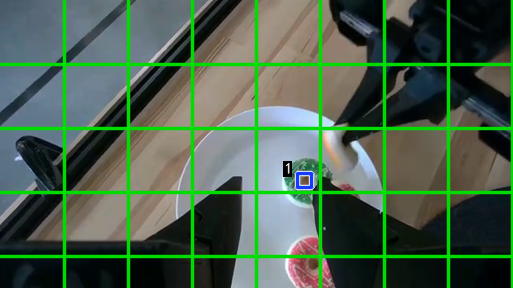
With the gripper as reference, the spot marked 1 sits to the right.
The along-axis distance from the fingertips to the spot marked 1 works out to 14.5cm.
